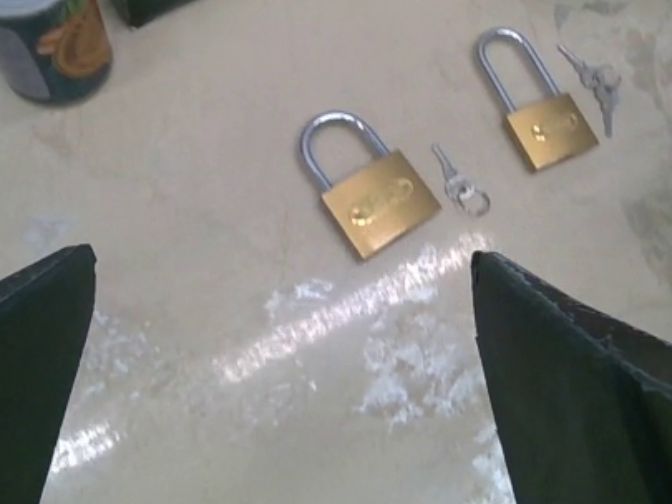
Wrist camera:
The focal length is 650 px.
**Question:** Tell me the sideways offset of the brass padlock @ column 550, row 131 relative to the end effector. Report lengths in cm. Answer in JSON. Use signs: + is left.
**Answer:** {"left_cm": -17.8}

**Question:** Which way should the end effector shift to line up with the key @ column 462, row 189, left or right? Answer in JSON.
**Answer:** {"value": "right"}

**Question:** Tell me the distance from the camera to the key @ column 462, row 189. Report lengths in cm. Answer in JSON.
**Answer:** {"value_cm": 45.0}

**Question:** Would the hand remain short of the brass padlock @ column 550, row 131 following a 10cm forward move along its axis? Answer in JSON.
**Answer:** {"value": true}

